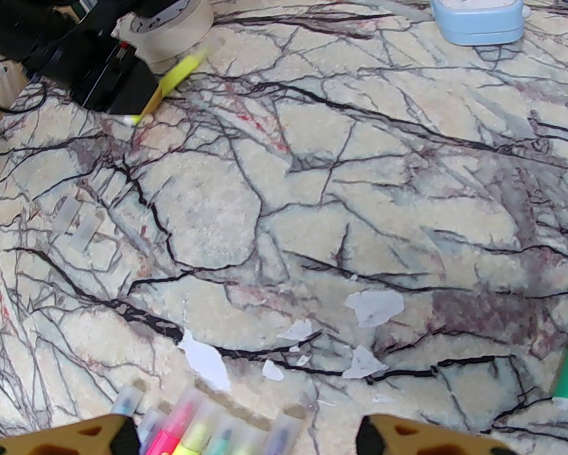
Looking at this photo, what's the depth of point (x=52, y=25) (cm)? approx. 24.9 centimeters
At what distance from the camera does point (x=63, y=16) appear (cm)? approx. 25.9 centimeters
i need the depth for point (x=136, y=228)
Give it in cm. approx. 32.6 centimeters
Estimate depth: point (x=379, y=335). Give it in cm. approx. 23.8 centimeters
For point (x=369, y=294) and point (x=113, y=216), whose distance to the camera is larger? point (x=113, y=216)
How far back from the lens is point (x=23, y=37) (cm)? approx. 23.3 centimeters
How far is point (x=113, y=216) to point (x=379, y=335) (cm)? approx. 24.2 centimeters
